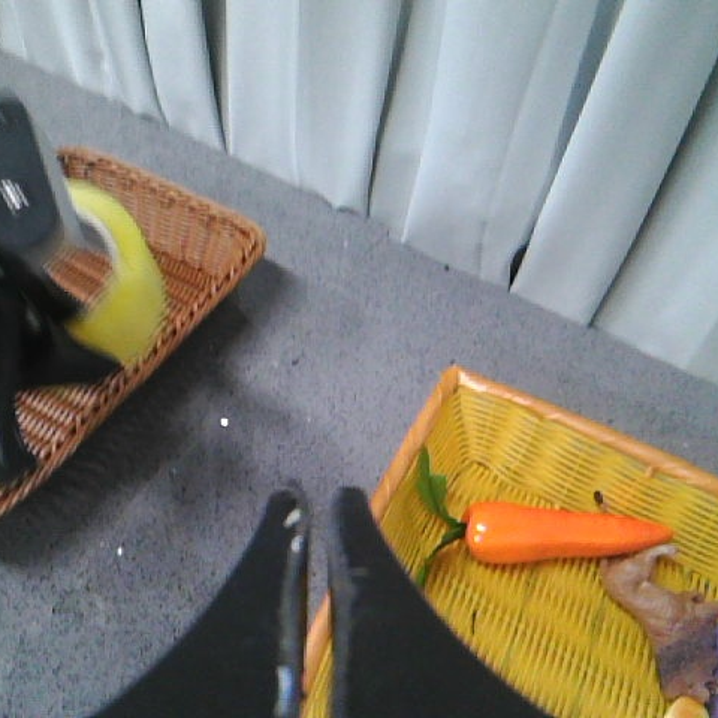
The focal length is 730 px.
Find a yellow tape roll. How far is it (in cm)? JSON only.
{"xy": [118, 325], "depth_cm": 38.2}
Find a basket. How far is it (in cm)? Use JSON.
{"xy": [545, 624], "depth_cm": 48.0}
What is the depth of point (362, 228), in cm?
73.4
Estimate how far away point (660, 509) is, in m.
0.500
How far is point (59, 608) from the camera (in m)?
0.483
